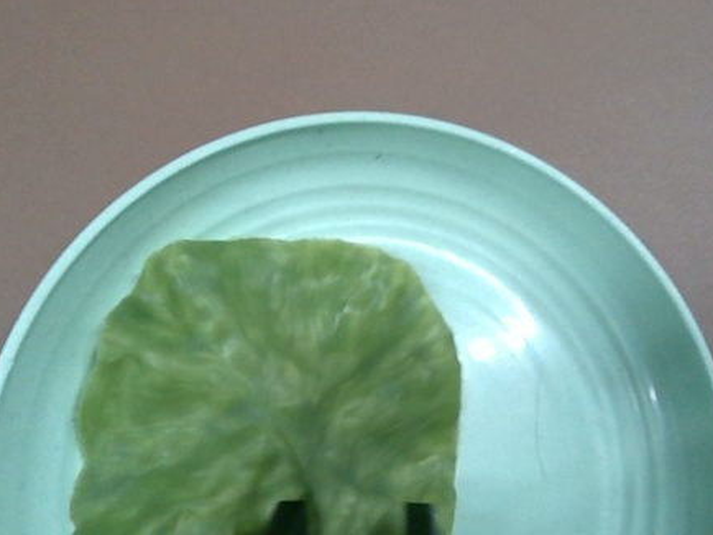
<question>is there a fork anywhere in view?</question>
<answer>No, there's no fork in view.</answer>
<question>What's the range from the camera to the spot at pixel (424, 327)?</question>
<answer>172 mm</answer>
<question>How far does the spot at pixel (286, 191) lie from the point of view of this shot?</question>
<answer>185 mm</answer>
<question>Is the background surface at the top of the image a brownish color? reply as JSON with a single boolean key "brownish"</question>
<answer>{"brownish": true}</answer>
<question>Depth check: which is nearer the camera, the spot at pixel (482, 102) or the mint plate seen at (603, 411)?</question>
<answer>the mint plate seen at (603, 411)</answer>
<question>The spot at pixel (625, 12) vs the lettuce seen at (275, 394): is the first one farther from the camera? Yes or no?</question>
<answer>yes</answer>
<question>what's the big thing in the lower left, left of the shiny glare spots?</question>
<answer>It's a green leaf that looks like lettuce.</answer>
